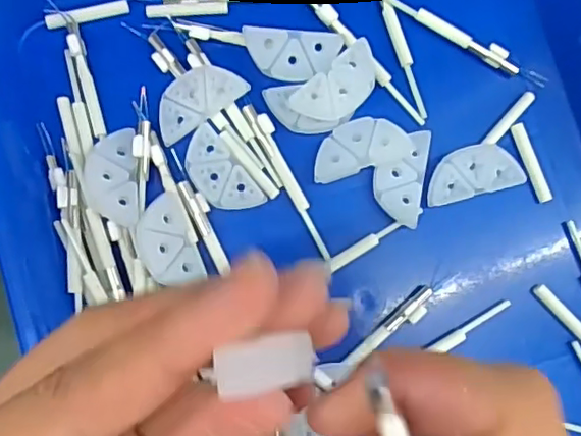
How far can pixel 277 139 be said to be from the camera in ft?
0.82

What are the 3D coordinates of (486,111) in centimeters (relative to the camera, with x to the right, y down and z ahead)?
(8.1, -4.4, 25.7)

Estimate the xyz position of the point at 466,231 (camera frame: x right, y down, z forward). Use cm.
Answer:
(7.2, 0.6, 25.2)

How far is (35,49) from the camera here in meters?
0.25

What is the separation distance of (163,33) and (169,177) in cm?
6.0

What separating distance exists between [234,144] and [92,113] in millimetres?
59

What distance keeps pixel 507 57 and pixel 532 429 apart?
17.7 centimetres

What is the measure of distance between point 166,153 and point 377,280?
0.10 m

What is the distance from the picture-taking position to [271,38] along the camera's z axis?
24.5 cm

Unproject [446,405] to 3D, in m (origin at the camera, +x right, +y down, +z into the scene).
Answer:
(0.032, 0.038, 0.127)

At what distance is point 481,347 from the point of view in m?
0.24

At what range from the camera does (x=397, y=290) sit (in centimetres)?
25.1

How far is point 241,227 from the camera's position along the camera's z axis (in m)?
0.25

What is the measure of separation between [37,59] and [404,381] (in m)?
0.20

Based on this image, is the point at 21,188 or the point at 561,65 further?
the point at 561,65

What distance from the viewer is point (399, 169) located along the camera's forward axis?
0.25 metres

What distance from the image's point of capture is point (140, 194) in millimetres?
242

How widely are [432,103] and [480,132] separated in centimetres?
2.3

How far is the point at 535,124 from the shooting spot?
0.26 metres
